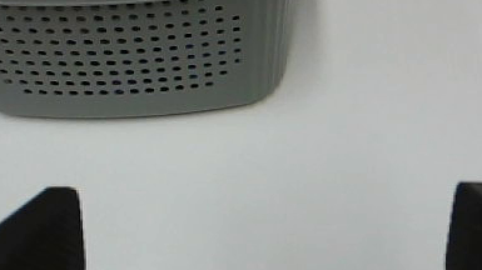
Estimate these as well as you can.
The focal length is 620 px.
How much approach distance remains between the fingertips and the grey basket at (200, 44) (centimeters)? 27.3 centimetres
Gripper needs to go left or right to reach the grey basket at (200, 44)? Left
